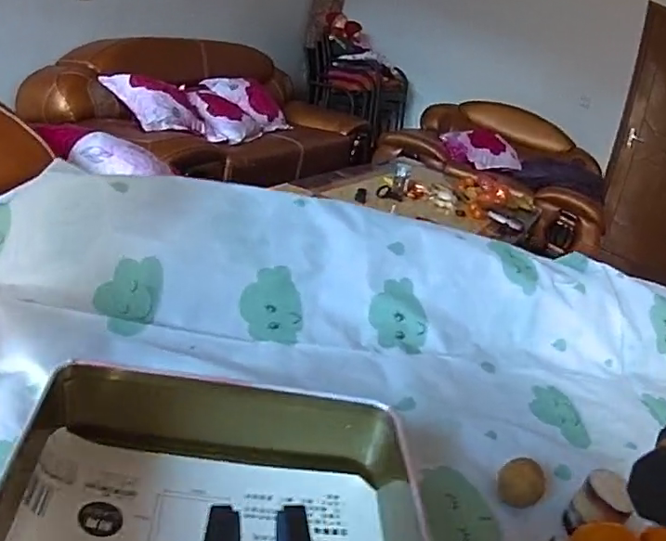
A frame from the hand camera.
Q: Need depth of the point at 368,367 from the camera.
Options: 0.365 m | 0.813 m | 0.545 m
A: 0.365 m
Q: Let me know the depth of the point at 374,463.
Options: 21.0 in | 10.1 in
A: 10.1 in
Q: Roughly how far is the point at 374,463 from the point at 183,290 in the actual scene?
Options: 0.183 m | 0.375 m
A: 0.183 m
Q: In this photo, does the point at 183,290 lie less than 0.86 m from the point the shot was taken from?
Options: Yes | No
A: Yes
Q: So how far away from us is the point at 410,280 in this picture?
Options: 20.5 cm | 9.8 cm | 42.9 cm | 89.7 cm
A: 42.9 cm
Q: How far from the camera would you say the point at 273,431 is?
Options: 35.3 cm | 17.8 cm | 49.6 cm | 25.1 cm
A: 25.1 cm
